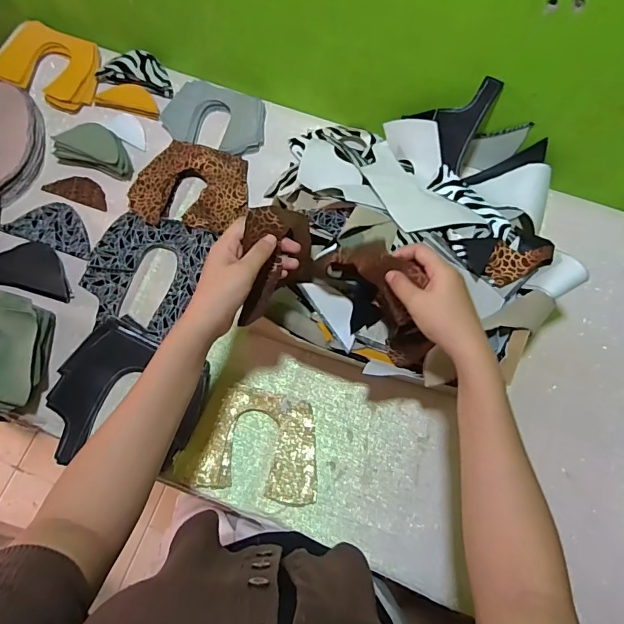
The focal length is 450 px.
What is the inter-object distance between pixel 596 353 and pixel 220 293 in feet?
1.727

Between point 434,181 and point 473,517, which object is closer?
point 473,517

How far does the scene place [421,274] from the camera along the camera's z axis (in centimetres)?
44.0

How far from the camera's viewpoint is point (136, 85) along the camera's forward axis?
2.386 ft

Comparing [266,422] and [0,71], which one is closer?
[266,422]

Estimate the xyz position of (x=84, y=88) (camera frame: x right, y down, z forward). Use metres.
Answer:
(-0.376, -0.369, 0.728)

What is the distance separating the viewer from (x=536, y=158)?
0.653 meters

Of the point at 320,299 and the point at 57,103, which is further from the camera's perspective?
the point at 57,103

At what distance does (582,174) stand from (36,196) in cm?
83.0

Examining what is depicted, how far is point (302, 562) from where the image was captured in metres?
0.366

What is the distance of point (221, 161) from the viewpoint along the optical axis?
0.680m

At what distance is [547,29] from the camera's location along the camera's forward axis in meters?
0.504

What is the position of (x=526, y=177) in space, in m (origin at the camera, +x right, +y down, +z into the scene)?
(0.310, -0.195, 0.656)

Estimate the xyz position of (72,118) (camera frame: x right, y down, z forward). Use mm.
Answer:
(-390, -314, 716)

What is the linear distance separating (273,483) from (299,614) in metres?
0.316

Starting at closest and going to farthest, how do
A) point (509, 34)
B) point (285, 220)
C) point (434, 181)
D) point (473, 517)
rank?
point (473, 517) < point (285, 220) < point (509, 34) < point (434, 181)

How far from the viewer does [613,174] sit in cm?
65.5

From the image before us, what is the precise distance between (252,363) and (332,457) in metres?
0.168

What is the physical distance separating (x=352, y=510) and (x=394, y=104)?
567mm

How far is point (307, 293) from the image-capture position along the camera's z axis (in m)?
0.566

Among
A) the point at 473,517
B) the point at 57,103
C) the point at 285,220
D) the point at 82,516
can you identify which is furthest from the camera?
the point at 57,103

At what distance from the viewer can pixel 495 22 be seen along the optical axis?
0.509 m

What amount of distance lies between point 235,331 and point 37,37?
608 mm
